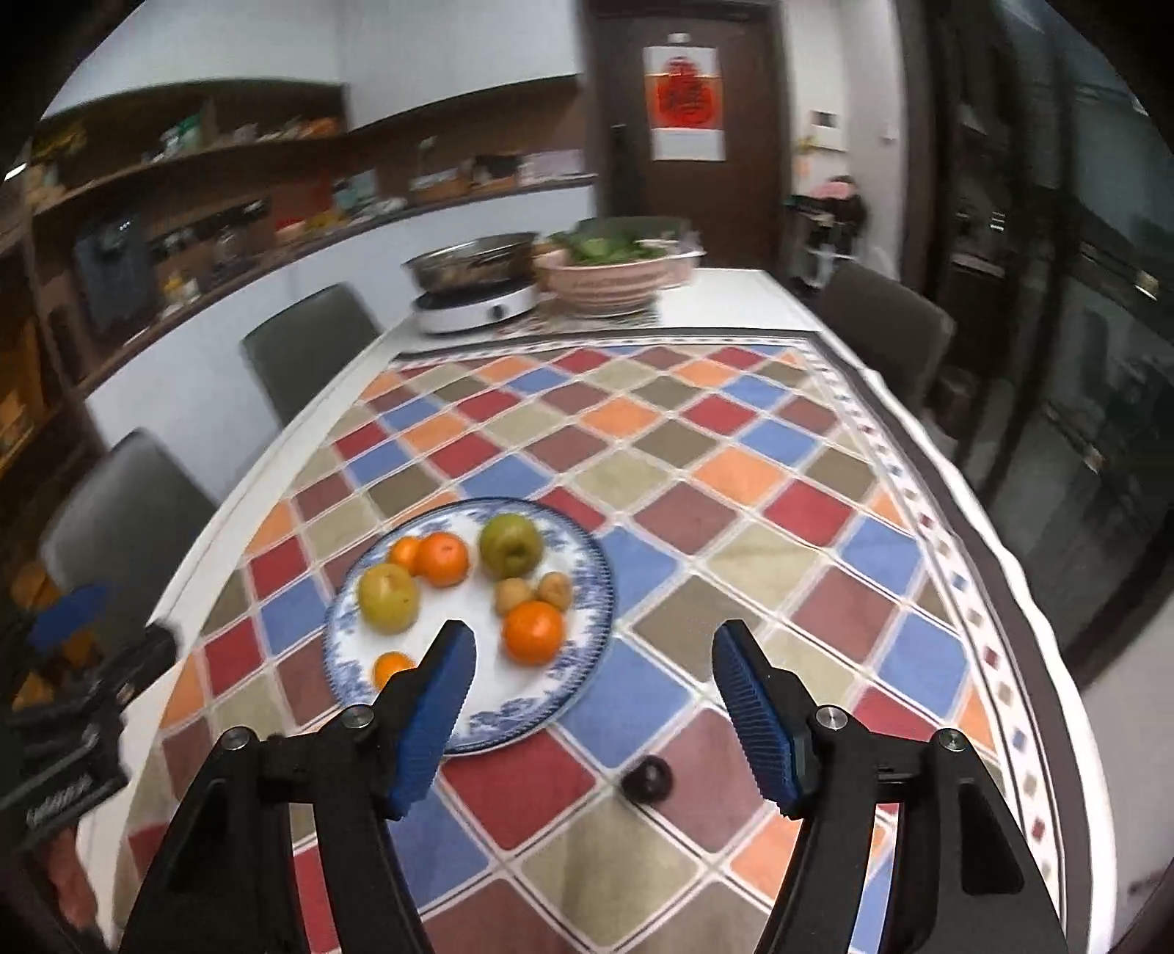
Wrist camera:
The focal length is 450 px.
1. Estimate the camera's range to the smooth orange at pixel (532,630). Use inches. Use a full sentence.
The smooth orange at pixel (532,630) sits 10 in from the camera.
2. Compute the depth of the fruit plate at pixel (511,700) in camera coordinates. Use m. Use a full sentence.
The fruit plate at pixel (511,700) sits 0.25 m from the camera.
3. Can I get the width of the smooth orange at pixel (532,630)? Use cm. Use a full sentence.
Edge to edge, the smooth orange at pixel (532,630) spans 4 cm.
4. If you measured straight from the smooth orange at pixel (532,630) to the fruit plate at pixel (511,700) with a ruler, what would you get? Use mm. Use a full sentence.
The segment joining the smooth orange at pixel (532,630) and the fruit plate at pixel (511,700) has a length of 45 mm.
